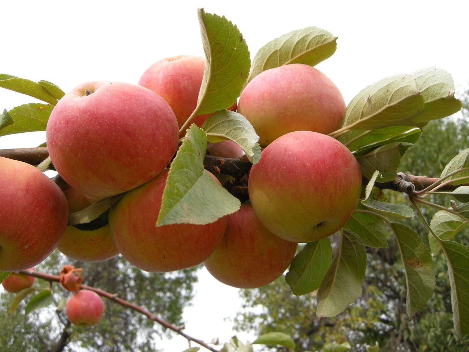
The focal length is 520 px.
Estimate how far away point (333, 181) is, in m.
0.28
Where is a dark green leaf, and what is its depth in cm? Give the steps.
Location: (309, 267)
Endpoints: (293, 293), (328, 238)
Apparent size = sqrt((328 - 293)^2 + (293 - 238)^2) = 65 px
Physical size: about 4.5 cm
Distance from the camera = focal length * physical size / apparent size = 520 * 4.5 / 65 = 36.0 cm
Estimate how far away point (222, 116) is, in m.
0.30
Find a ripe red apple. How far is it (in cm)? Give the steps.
Location: (110, 137)
Endpoints: (48, 145), (177, 127)
Apparent size = sqrt((177 - 48)^2 + (145 - 127)^2) = 130 px
Physical size: about 7.0 cm
Distance from the camera = focal length * physical size / apparent size = 520 * 7.0 / 130 = 28.0 cm
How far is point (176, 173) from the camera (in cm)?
23.7
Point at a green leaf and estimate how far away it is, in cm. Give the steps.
Location: (222, 63)
Endpoints: (220, 109), (224, 16)
Apparent size = sqrt((224 - 220)^2 + (109 - 16)^2) = 93 px
Physical size: about 5.2 cm
Distance from the camera = focal length * physical size / apparent size = 520 * 5.2 / 93 = 29.1 cm
